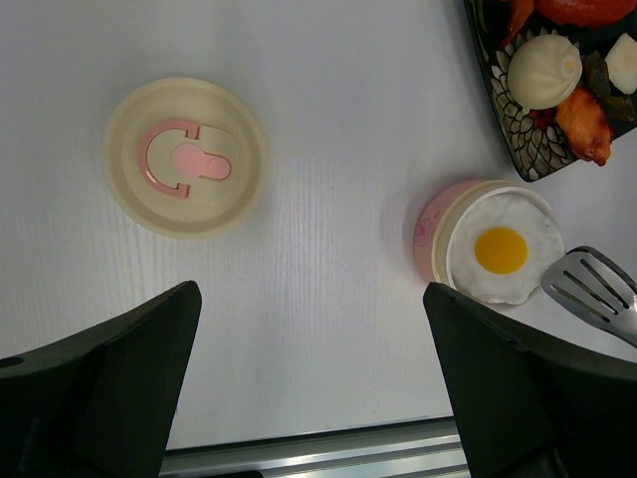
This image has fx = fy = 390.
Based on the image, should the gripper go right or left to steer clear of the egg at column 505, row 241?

left

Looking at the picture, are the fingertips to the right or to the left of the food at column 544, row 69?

left

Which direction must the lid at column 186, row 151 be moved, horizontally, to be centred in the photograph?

right

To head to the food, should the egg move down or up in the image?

up

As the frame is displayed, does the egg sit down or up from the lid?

down

